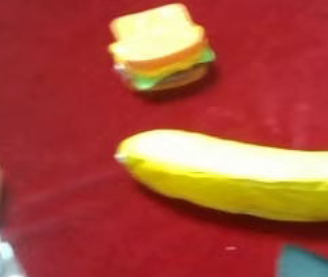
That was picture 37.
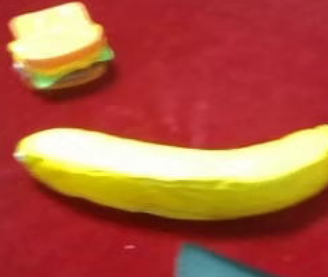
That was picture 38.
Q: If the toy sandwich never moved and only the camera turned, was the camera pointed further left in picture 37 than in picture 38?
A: Yes.
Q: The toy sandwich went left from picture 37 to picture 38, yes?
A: Yes.
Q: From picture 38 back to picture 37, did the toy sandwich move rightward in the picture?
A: Yes.
